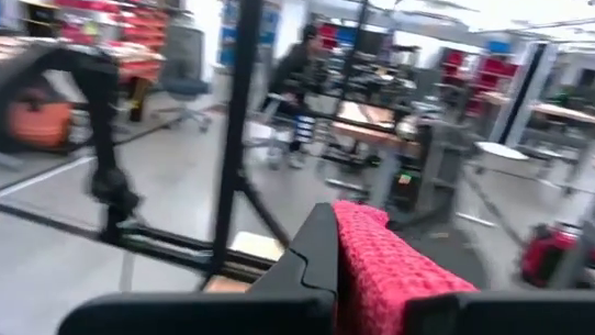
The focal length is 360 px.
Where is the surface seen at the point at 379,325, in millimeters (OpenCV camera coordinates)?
(14, 28, 62)

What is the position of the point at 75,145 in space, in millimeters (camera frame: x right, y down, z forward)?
(-1815, -180, 2848)

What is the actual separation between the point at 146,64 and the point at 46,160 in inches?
59.99

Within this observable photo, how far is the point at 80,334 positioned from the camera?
0.110ft

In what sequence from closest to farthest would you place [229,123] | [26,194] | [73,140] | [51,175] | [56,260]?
1. [229,123]
2. [56,260]
3. [26,194]
4. [51,175]
5. [73,140]

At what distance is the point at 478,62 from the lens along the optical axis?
14.847 ft

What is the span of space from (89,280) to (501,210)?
11.558 feet

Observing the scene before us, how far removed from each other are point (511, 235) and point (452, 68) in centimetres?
244.9

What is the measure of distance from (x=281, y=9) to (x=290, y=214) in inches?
116.47

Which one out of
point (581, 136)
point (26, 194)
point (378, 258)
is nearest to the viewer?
point (378, 258)

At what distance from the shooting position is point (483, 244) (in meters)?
2.81

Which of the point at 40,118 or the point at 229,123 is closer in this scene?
the point at 229,123

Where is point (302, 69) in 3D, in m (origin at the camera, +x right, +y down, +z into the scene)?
(0.035, -0.686, 2.467)

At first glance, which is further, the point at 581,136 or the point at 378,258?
the point at 581,136

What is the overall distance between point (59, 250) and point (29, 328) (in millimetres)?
508

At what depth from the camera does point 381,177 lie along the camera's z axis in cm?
226.4

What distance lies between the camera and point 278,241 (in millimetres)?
705

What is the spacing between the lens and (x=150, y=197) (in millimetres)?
2554

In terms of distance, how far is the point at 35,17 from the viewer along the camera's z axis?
12.252ft

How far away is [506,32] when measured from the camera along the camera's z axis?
4476 millimetres

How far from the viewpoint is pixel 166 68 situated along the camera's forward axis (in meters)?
3.82

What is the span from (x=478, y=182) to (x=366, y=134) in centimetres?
270.4

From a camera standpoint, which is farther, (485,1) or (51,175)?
(485,1)
